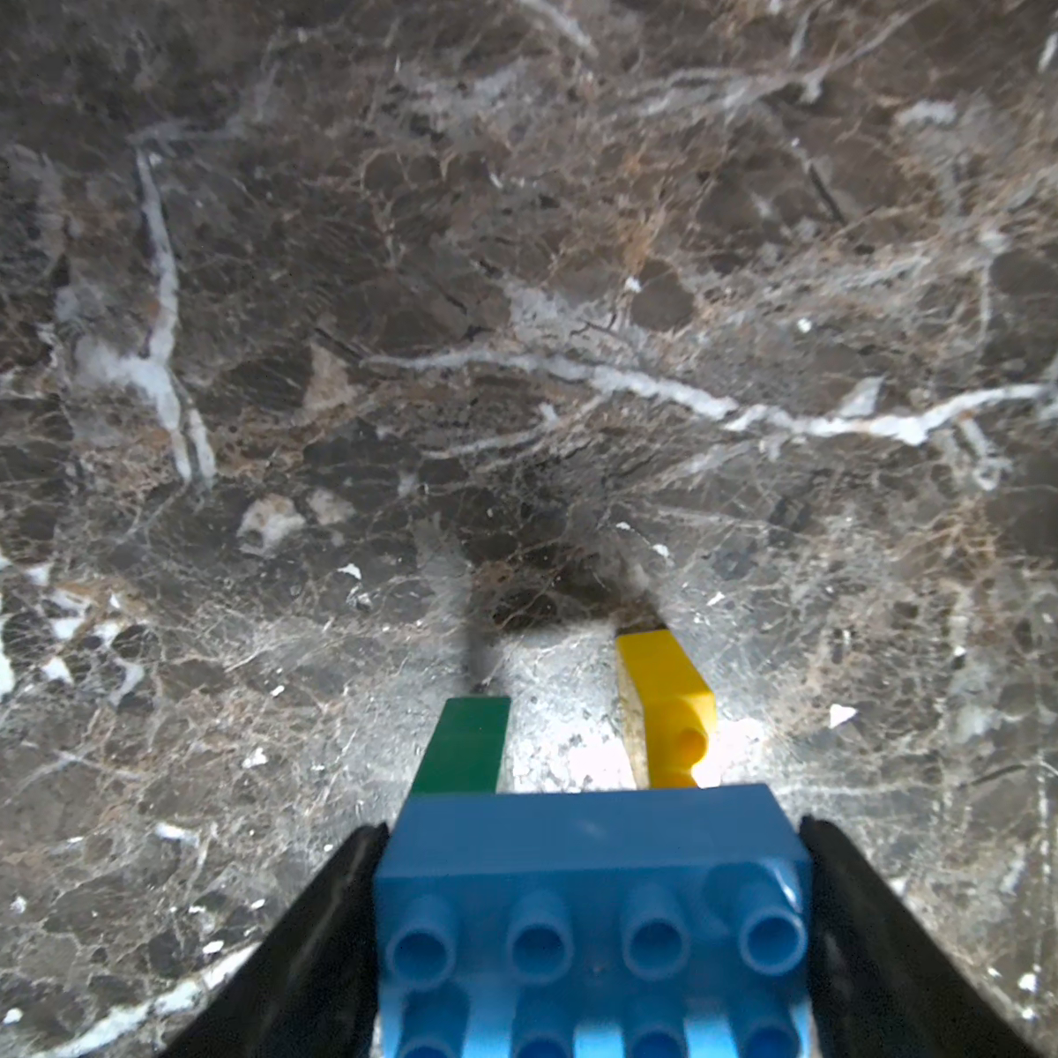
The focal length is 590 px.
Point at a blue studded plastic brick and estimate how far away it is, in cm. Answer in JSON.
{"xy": [592, 923], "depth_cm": 7.9}
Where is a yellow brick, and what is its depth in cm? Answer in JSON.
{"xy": [669, 714], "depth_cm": 12.3}
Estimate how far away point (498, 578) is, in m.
0.157
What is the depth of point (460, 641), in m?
0.158
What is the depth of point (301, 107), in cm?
13.8
